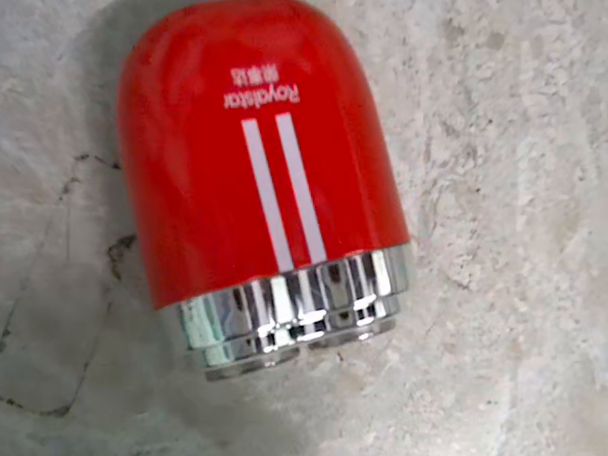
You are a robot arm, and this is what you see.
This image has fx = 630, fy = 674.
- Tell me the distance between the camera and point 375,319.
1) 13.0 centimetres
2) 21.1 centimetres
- 1
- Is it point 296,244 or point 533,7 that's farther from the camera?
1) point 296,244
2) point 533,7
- 2
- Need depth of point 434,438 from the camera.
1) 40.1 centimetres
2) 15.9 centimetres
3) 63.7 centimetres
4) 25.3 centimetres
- 2
